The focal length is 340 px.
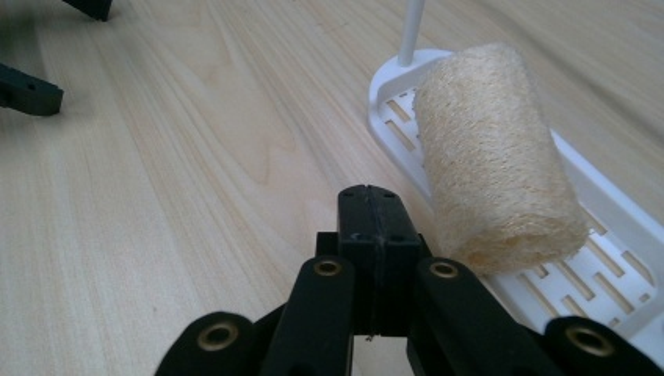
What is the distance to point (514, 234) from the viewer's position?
0.106 m

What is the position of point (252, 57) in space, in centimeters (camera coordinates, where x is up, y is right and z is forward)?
(8.0, -4.8, 20.9)

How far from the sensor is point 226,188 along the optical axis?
16.7cm

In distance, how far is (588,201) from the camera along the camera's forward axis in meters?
0.152

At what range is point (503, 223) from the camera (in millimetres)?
106

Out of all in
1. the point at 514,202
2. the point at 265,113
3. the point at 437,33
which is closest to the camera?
the point at 514,202

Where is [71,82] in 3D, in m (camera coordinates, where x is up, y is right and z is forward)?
(0.064, -0.158, 0.205)

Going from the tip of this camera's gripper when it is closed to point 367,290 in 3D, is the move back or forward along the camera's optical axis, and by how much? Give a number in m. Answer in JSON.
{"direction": "back", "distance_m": 0.037}

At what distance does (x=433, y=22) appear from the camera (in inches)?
8.74

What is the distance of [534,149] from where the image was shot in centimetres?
11.1

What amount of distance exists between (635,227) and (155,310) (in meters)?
0.202

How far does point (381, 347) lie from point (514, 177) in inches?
2.98

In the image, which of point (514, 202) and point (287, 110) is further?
point (287, 110)

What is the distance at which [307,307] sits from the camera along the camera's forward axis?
0.058 m

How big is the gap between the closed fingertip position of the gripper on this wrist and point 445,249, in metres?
0.039

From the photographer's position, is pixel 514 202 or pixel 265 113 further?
pixel 265 113

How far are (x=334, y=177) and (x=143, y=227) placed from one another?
0.305 ft

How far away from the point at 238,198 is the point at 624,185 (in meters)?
0.185

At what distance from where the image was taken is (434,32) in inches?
8.56

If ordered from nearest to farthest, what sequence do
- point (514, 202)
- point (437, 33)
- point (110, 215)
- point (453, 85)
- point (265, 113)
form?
point (514, 202), point (453, 85), point (110, 215), point (265, 113), point (437, 33)

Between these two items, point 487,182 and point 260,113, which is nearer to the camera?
point 487,182

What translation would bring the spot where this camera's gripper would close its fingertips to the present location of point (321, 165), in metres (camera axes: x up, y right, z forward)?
(0.018, -0.014, 0.059)

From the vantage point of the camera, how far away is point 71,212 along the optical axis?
163 mm

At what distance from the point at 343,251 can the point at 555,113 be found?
0.559 feet

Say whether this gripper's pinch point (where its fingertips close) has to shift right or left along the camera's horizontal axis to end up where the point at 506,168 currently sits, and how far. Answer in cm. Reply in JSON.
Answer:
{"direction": "right", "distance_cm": 4.9}

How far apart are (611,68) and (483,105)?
0.139m

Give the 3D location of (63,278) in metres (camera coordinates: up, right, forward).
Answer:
(-0.040, -0.118, 0.148)
